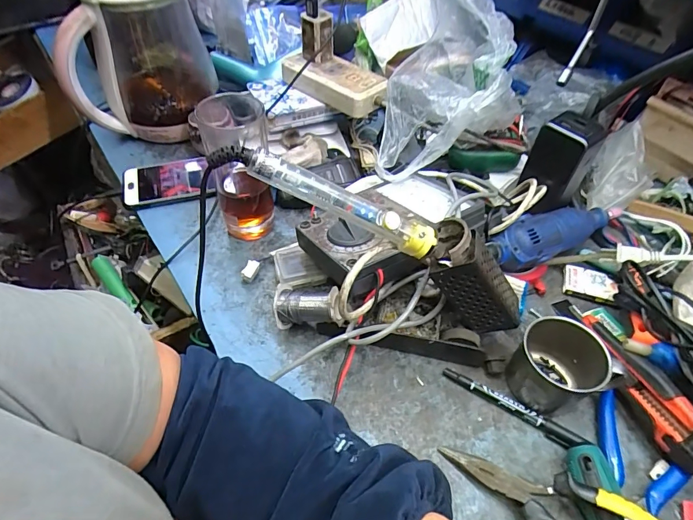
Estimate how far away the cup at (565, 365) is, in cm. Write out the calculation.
Opposite edges: (504, 370), (612, 370)
Real size parallel to the image plane: about 9.6 cm
Size in pixels = 612 - 504 = 108 px
Focal length: about 420 px
Depth = focal length * real size / size in pixels = 420 * 9.6 / 108 = 37.3 cm
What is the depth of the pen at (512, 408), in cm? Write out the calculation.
Opposite edges: (444, 368), (578, 445)
Real size parallel to the image plane: about 13.7 cm
Size in pixels = sqrt((578 - 444)^2 + (445 - 368)^2) = 155 px
Depth = focal length * real size / size in pixels = 420 * 13.7 / 155 = 37.1 cm
